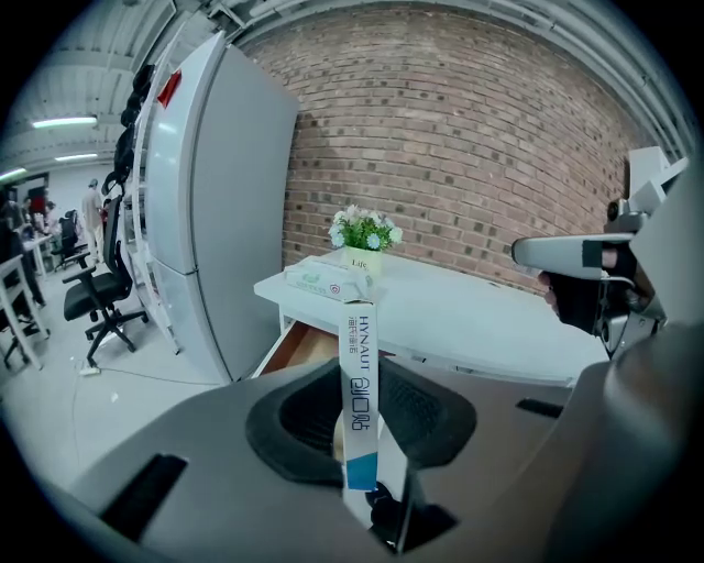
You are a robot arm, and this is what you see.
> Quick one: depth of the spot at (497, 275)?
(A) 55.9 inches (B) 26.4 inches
(B) 26.4 inches
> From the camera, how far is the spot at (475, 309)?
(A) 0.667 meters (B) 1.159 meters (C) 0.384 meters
(C) 0.384 meters
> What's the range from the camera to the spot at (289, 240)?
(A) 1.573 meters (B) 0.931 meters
(B) 0.931 meters
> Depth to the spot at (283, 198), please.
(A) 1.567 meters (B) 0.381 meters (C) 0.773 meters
(C) 0.773 meters
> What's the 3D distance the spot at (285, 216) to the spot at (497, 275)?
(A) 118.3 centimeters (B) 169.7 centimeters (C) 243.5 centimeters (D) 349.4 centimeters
(A) 118.3 centimeters
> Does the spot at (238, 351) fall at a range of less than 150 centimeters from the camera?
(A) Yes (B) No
(A) Yes
